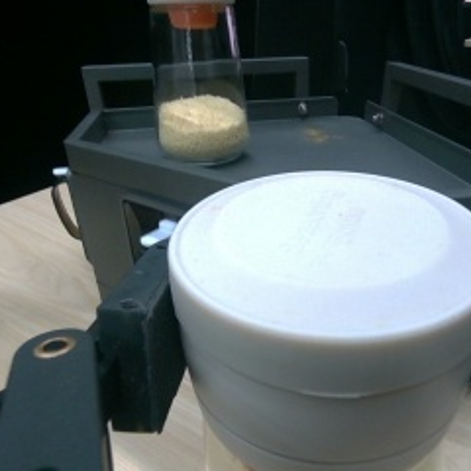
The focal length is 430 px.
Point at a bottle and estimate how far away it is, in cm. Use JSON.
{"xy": [199, 79], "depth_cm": 25.8}
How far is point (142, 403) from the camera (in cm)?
7.1
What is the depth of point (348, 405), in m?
0.061
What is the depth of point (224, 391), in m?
0.068
